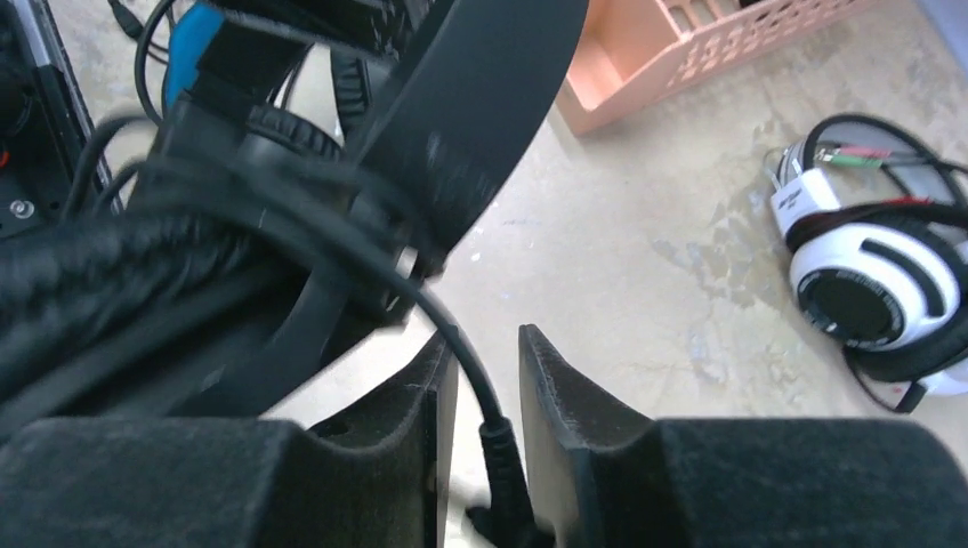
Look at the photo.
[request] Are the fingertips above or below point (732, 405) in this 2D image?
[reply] Above
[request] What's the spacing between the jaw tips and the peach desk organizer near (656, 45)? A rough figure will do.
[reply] Around 30 cm
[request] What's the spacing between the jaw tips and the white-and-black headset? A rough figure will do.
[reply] Around 30 cm
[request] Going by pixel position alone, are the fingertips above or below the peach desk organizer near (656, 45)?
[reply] Below
